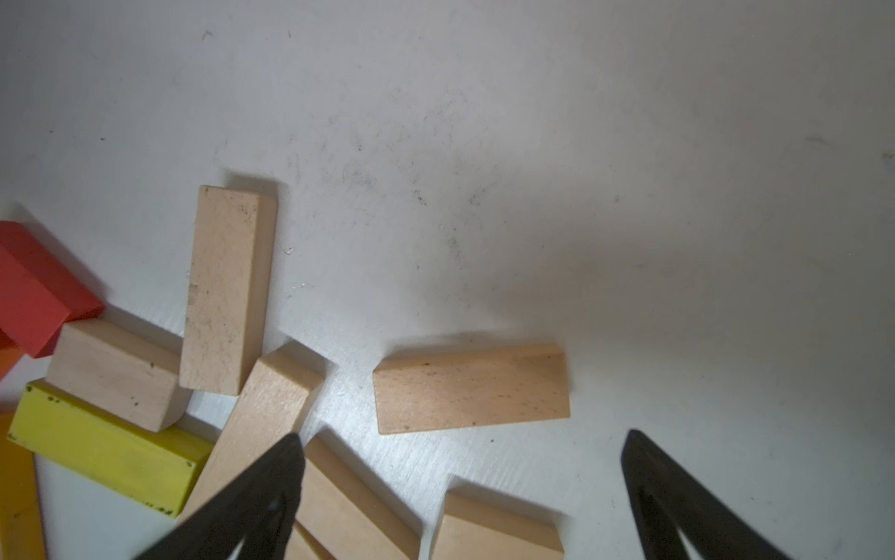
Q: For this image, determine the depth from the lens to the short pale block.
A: 152 mm
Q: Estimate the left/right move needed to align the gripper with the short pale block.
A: Right 7 mm
